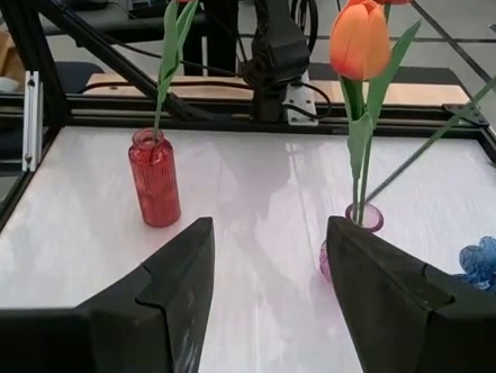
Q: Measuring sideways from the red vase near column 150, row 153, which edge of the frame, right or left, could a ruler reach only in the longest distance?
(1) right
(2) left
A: 1
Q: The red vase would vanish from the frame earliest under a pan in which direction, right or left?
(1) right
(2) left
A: 1
